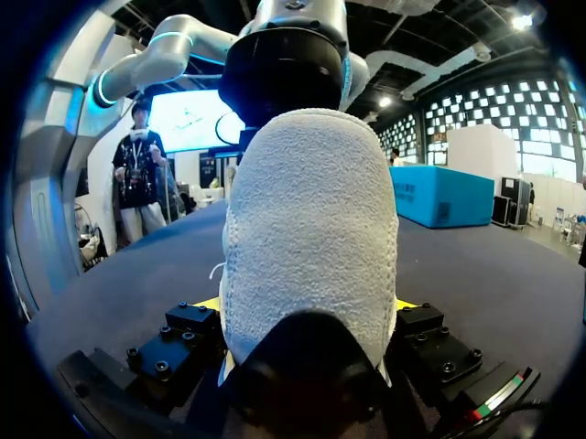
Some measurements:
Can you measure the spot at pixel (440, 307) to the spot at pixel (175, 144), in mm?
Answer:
approx 2100 mm
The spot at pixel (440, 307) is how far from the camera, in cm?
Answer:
Depth: 13.0 cm.
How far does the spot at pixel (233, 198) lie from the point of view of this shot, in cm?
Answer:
Close to 6.4 cm.
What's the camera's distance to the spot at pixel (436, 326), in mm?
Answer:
It's about 64 mm away.
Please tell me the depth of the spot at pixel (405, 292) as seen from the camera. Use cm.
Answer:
Looks like 16.3 cm.
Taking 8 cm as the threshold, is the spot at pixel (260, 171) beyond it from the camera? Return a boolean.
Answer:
false
